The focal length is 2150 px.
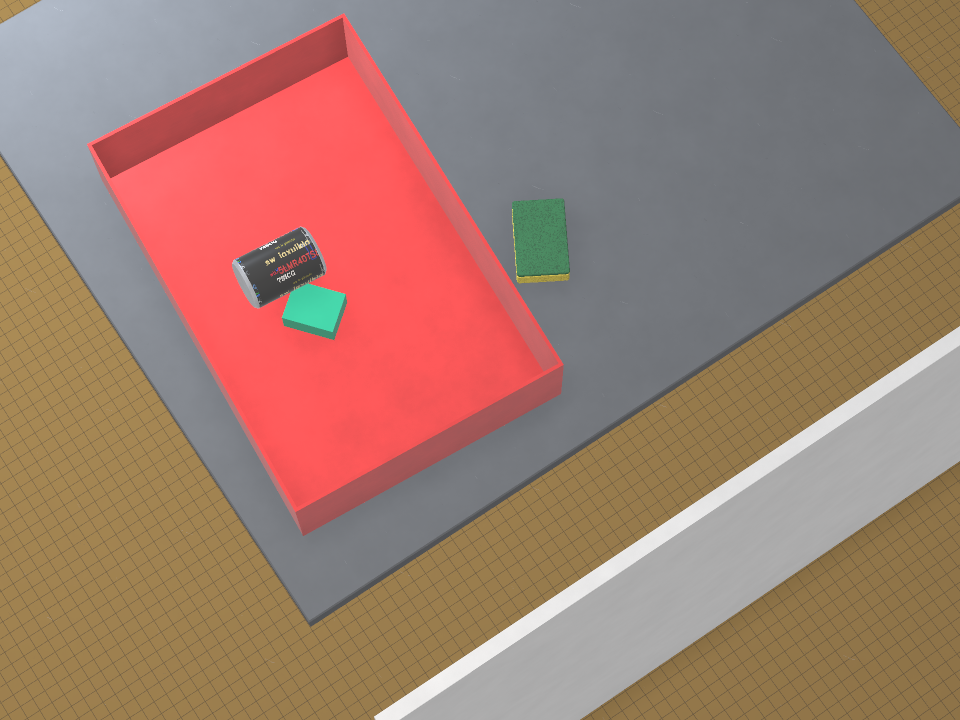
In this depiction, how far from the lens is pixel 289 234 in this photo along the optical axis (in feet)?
9.533

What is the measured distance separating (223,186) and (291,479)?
0.444 meters

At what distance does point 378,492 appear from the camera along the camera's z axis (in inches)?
113.15

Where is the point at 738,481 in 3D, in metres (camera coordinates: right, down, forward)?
(0.316, 0.149, 2.625)

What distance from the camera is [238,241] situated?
3004mm

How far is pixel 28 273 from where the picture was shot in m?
3.763

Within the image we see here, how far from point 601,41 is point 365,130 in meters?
0.368

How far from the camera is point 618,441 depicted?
365.4 cm

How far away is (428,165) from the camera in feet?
9.694

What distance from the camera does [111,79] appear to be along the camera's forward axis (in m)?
3.092

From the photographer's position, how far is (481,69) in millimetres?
3094

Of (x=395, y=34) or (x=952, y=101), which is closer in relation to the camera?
(x=395, y=34)

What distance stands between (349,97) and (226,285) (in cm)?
33.3

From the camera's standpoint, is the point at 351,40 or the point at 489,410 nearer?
the point at 489,410

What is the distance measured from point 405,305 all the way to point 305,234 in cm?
17.8

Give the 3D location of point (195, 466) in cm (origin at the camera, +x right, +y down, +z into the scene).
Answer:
(-48.3, 18.1, 364.4)

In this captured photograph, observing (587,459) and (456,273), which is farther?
(587,459)
